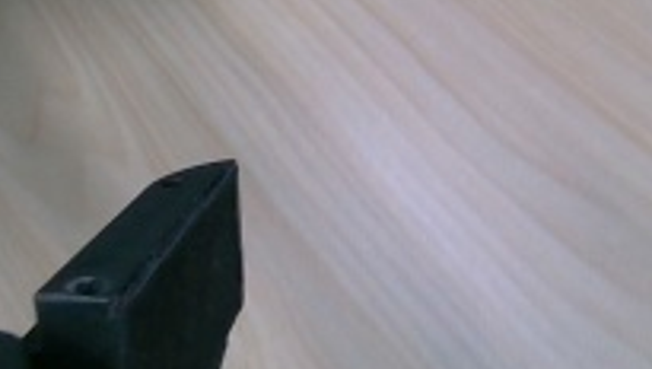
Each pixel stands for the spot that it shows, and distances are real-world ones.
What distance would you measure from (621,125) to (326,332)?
128mm

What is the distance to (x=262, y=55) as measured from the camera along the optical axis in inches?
10.83

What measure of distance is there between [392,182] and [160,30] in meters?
0.120

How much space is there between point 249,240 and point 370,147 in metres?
0.053

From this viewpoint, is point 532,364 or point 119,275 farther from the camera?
point 532,364

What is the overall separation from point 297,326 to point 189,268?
139mm

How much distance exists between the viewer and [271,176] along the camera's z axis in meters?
0.245

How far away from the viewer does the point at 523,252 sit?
219 millimetres

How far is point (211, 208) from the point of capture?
0.285 feet

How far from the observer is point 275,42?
0.279m

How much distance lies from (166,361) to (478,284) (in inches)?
6.07

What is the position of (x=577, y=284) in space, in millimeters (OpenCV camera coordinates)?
(79, 32, 211)

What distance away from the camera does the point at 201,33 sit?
28.6cm

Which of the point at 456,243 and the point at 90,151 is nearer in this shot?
the point at 456,243

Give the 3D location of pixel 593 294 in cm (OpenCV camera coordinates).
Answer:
(8.3, 3.4, 20.9)

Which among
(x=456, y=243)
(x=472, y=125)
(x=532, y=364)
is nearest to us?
(x=532, y=364)

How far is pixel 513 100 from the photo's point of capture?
251 mm

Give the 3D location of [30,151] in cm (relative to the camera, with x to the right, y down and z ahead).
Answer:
(-10.5, -1.2, 26.3)

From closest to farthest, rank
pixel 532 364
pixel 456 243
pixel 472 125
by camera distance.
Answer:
1. pixel 532 364
2. pixel 456 243
3. pixel 472 125

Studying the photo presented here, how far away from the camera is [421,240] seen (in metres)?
0.225

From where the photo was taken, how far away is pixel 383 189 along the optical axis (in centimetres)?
23.7

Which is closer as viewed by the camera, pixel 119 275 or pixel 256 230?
pixel 119 275

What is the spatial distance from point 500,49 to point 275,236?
0.377 feet
